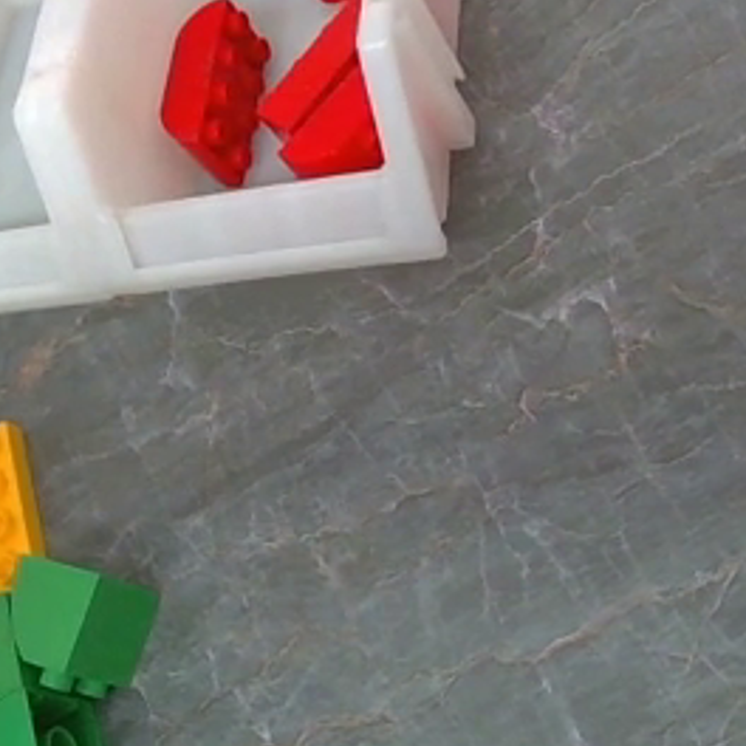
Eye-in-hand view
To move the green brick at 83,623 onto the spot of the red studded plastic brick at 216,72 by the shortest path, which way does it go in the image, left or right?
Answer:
right
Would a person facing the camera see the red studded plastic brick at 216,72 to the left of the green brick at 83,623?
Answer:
yes
